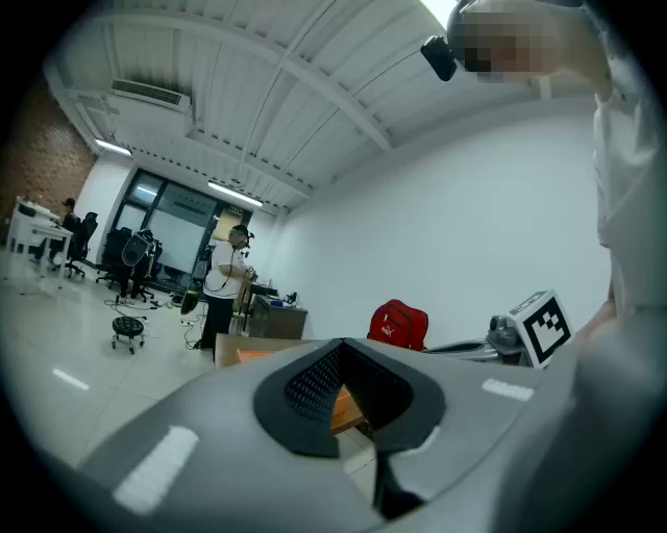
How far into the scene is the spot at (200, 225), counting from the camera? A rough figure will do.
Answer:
About 116 inches.
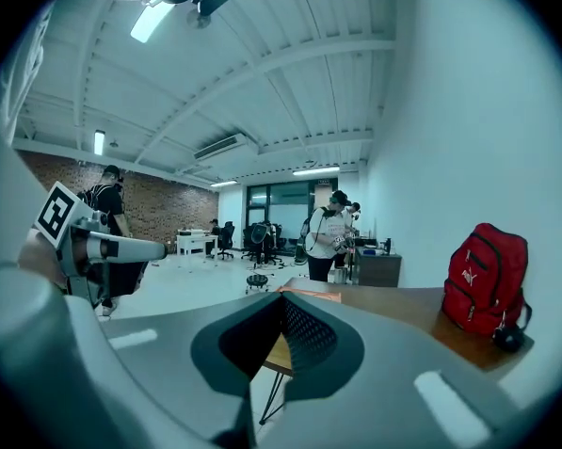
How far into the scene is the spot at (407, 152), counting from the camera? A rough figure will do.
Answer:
About 41 inches.
